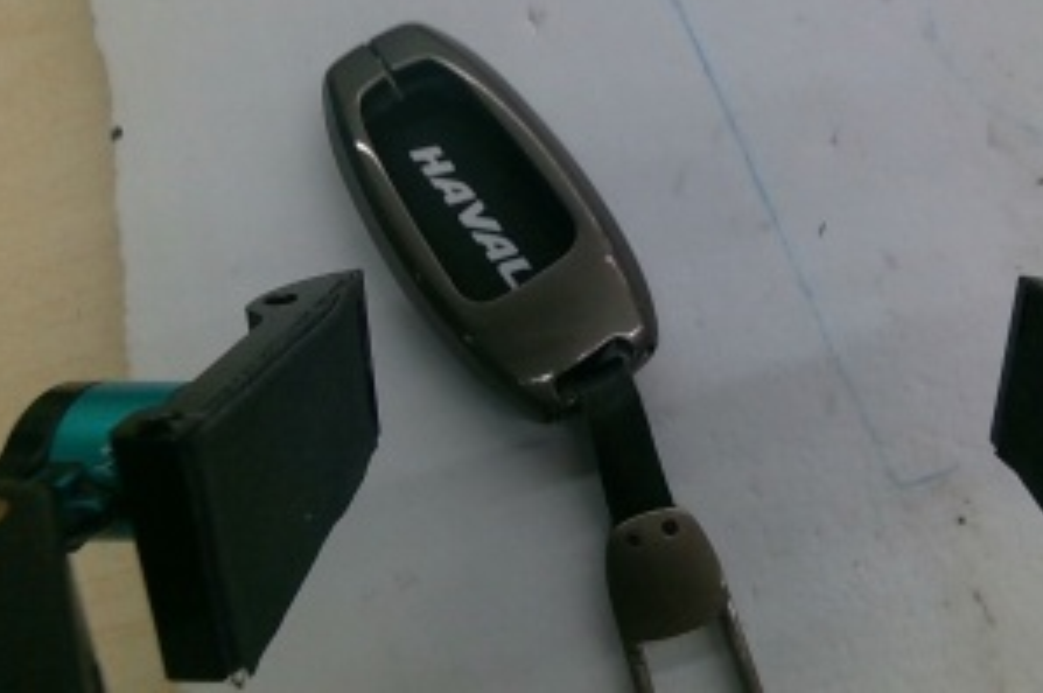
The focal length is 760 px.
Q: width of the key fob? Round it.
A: Around 4 cm.
